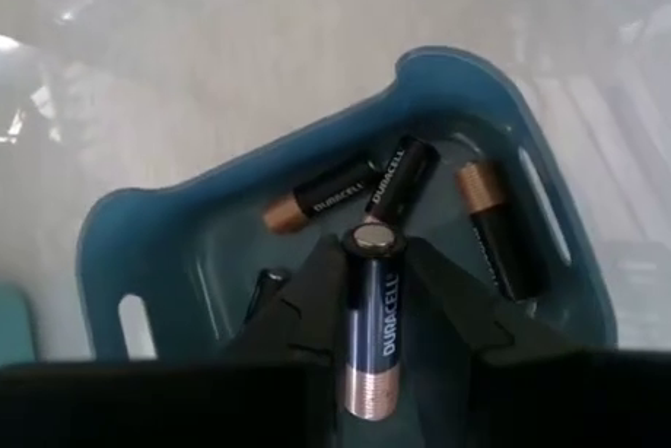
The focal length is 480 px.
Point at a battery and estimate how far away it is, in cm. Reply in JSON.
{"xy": [374, 244], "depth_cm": 9.7}
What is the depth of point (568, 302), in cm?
15.0
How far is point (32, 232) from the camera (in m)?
0.259
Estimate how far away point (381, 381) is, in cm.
10.2
